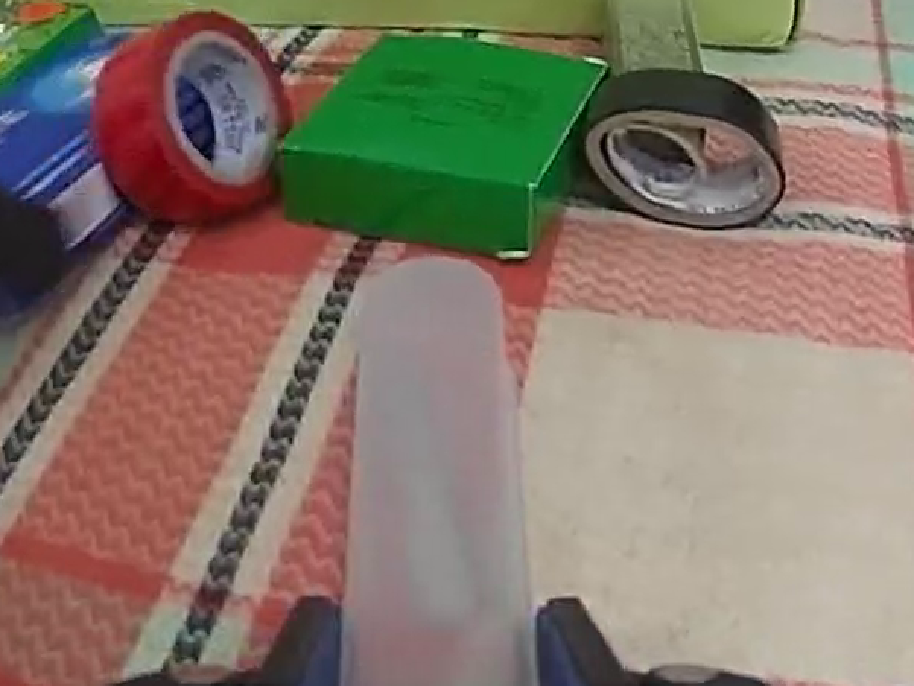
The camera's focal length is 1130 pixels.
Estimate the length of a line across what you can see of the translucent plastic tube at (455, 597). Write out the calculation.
Real span: about 2.2 cm
Opposite edges: (346, 595), (529, 600)
Span in the image = sqrt((529 - 346)^2 + (600 - 595)^2) = 183 px
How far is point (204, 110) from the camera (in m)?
0.26
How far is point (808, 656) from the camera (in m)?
0.16
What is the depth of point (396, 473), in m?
0.15
